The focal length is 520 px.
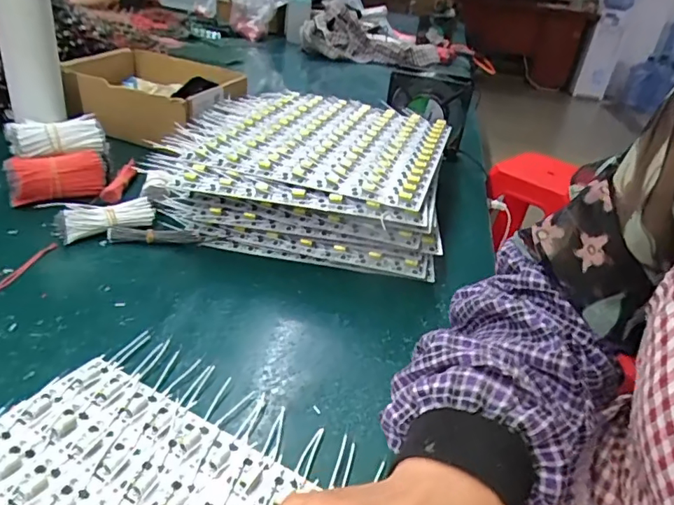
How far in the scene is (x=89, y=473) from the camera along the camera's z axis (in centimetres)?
28.3

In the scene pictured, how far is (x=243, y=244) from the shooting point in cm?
51.6

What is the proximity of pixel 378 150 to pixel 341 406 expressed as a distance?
309 mm

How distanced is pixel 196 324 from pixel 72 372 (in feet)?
0.32

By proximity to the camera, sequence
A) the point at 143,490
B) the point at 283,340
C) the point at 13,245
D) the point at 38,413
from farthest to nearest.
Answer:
the point at 13,245 → the point at 283,340 → the point at 38,413 → the point at 143,490

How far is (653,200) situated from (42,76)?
74.3 centimetres

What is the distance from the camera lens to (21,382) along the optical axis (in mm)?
335

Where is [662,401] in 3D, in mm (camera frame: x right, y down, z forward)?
(137, 63, 223)

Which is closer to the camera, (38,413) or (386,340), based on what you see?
(38,413)

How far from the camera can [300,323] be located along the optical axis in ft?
1.40

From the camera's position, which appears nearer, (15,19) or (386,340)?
(386,340)

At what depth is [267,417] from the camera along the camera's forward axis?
0.33m

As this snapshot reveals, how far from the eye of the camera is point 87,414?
319mm

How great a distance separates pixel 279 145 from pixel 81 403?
1.079 feet

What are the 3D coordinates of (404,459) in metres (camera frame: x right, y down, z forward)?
(0.031, 0.096, 0.241)

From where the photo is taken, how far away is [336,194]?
0.47 metres

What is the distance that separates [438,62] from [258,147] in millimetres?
1167

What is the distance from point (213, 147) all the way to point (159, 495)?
35.8cm

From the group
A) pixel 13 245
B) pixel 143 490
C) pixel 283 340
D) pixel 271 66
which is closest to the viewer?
pixel 143 490

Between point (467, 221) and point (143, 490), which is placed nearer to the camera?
point (143, 490)

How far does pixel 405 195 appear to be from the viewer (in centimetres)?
47.7

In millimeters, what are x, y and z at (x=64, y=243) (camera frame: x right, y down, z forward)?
(-267, -9, 498)

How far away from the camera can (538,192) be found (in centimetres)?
151.4
